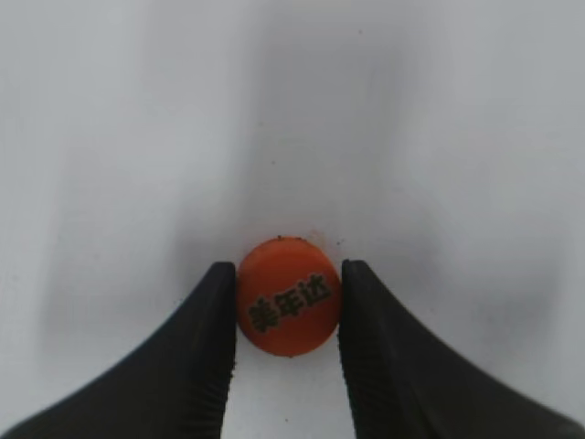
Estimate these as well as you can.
> does the camera sit more than 200 millimeters from the small orange cap at (290, 296)
Reply YES or NO.
NO
> dist the point at (565, 141) to the small orange cap at (290, 296) in mm?
approximately 87 millimeters
> what depth is the point at (209, 52) at
Report lengths in mm.
approximately 121 millimeters
> Let me know the depth of the point at (522, 383). Report lengths in mm.
approximately 130 millimeters
> Estimate depth: the point at (485, 192). Report lengths in mm.
approximately 125 millimeters
> Tell me the distance from the viewpoint to the point at (266, 332). Report lengths in mm.
approximately 115 millimeters
> What's the camera's distance to the point at (503, 119) in mm?
approximately 124 millimeters
> What's the camera depth reading for the point at (565, 141) in mm?
approximately 125 millimeters
